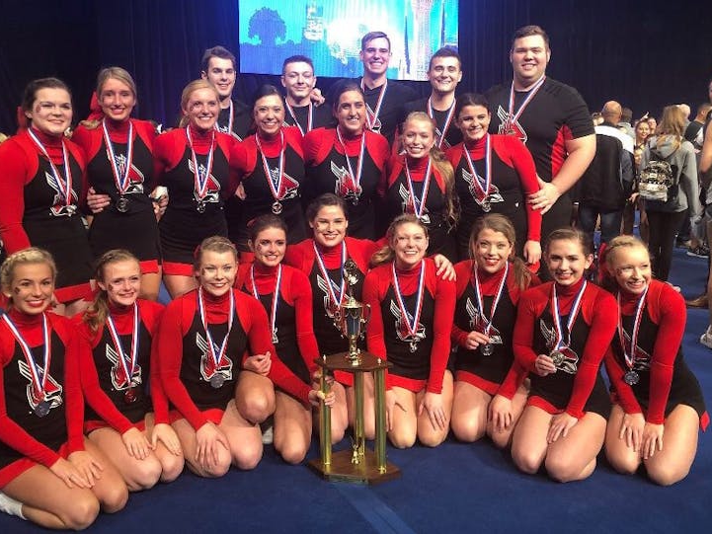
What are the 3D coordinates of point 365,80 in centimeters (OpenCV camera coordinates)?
(6, -110, 409)

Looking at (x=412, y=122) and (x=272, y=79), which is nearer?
(x=412, y=122)

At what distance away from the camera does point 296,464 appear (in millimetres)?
2927

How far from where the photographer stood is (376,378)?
2.68 meters

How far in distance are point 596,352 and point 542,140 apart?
1184 mm

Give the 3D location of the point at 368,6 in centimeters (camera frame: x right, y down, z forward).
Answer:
(19, -378, 1005)

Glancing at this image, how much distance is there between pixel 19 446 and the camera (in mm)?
2418

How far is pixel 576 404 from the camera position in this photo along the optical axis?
287 centimetres

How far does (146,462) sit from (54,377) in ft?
1.56

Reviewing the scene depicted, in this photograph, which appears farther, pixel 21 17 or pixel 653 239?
pixel 21 17

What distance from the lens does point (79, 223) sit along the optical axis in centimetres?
302

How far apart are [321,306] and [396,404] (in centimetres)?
58

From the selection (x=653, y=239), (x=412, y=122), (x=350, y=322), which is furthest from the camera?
(x=653, y=239)

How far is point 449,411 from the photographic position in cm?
322

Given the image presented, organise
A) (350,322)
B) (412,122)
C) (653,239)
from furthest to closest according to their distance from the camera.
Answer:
(653,239)
(412,122)
(350,322)

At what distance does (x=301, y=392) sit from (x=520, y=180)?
146cm

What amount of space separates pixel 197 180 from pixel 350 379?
120 cm

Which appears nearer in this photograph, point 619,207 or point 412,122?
point 412,122

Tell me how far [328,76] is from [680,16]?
23.5 ft

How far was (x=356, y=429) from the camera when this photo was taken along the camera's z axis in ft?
9.21

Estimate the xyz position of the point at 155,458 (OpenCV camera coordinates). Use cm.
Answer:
(-79, 75, 270)

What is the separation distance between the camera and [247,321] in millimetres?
2951

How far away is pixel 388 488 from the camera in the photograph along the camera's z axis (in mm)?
2693
